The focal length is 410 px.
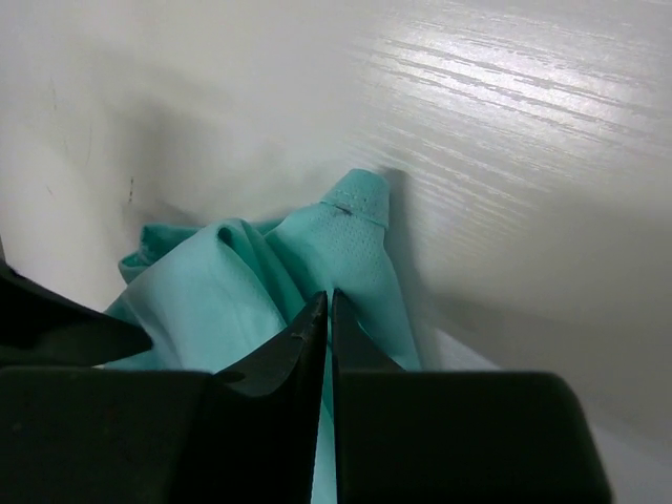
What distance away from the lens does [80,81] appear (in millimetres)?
260

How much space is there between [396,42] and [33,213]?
1.355 feet

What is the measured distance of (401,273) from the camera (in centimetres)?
14.7

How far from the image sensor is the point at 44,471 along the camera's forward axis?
1.16 inches

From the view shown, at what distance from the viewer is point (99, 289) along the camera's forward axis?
335 millimetres

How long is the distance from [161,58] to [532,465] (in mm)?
229

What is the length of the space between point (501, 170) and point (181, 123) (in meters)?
0.159

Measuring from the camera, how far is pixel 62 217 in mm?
344

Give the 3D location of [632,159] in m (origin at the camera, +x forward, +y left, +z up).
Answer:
(0.097, -0.069, 0.021)

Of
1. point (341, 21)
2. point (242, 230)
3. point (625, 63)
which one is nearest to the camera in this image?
point (625, 63)

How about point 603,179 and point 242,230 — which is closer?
point 603,179

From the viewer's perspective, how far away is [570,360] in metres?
0.119

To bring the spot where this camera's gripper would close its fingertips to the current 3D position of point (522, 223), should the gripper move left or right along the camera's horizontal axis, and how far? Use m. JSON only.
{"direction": "right", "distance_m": 0.056}

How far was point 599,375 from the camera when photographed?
115 millimetres

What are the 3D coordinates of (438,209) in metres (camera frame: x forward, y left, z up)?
(0.132, -0.030, 0.013)

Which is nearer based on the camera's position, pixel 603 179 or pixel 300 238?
pixel 603 179

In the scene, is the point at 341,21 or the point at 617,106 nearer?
the point at 617,106

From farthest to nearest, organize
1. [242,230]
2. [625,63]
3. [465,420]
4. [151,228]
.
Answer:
[151,228] → [242,230] → [625,63] → [465,420]

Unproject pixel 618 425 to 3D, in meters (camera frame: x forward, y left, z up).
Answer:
(0.115, -0.077, -0.050)

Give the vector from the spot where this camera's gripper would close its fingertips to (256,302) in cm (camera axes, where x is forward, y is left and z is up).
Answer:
(1.3, 2.9, -0.2)

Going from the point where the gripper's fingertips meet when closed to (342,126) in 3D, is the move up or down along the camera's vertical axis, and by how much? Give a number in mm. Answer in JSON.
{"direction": "up", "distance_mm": 62}

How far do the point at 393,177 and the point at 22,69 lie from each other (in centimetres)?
33.5

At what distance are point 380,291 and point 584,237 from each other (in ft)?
0.206

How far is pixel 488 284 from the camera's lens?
0.419 feet

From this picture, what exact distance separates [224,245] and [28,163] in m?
0.314

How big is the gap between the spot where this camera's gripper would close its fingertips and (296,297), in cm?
1.8

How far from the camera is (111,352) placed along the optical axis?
0.235 metres
